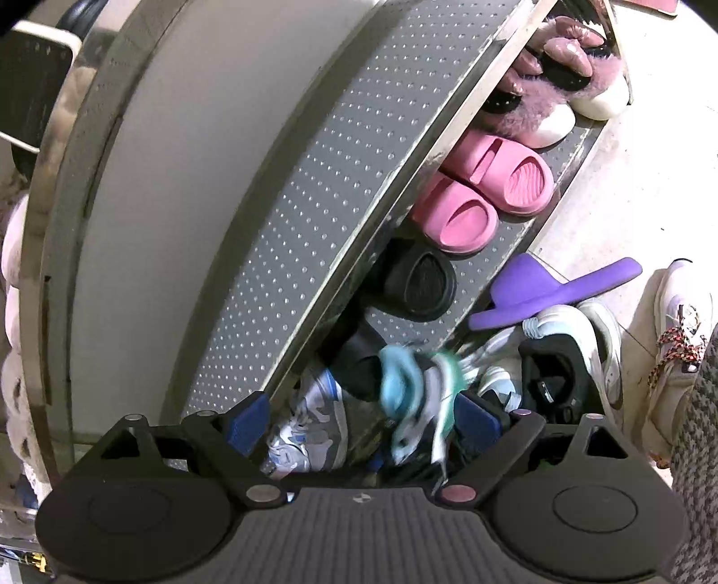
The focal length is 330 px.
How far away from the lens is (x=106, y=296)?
0.452 m

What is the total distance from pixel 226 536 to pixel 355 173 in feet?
1.042

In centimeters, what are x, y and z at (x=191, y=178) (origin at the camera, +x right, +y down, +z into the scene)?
(-26.6, -20.6, 43.3)

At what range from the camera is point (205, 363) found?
49.3 cm

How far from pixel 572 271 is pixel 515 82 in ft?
0.937

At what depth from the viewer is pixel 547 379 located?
29.0 centimetres

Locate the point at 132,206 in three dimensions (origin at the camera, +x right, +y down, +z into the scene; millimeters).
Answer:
(-356, -161, 399)

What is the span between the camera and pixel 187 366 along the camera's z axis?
562 millimetres

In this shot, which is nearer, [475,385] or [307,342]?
[307,342]

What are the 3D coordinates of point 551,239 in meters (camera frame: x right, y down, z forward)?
(0.295, -0.113, 0.451)

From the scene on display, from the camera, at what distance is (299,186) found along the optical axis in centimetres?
37.9

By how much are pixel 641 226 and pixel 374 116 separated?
0.407 metres

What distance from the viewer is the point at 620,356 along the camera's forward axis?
12.40 inches

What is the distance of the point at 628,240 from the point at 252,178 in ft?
1.943

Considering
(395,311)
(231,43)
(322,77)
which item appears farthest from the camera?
(395,311)

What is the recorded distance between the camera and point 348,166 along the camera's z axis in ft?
1.041

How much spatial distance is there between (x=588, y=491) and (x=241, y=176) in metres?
0.555

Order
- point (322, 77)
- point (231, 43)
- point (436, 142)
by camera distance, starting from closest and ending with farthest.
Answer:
1. point (436, 142)
2. point (231, 43)
3. point (322, 77)

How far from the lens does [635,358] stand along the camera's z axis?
0.333 meters

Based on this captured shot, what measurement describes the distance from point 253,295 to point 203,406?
22.5 cm

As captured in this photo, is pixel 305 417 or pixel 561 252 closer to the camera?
pixel 561 252

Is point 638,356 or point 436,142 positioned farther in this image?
point 638,356

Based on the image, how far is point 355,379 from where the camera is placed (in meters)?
0.572
